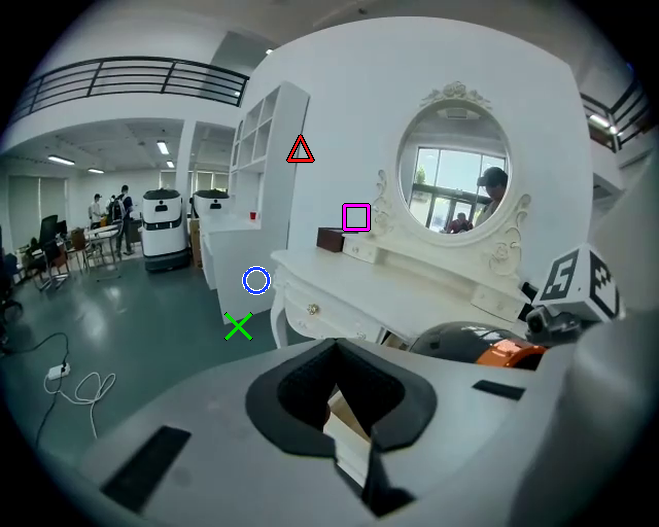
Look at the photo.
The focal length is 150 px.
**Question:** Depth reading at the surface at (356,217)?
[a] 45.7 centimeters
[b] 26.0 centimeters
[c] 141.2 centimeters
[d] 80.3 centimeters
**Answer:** d

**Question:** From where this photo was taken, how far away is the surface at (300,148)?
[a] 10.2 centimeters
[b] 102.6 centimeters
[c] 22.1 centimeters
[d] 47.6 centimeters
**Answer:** b

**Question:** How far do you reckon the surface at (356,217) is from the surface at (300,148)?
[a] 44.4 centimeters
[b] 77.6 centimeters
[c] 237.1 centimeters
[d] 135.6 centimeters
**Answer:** b

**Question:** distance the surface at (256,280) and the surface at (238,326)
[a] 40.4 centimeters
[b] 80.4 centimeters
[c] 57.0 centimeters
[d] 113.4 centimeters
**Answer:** a

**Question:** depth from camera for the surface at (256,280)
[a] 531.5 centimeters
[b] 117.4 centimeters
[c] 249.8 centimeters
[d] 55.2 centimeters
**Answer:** b

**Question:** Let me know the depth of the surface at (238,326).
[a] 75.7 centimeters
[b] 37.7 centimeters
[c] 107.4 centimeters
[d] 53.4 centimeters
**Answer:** c

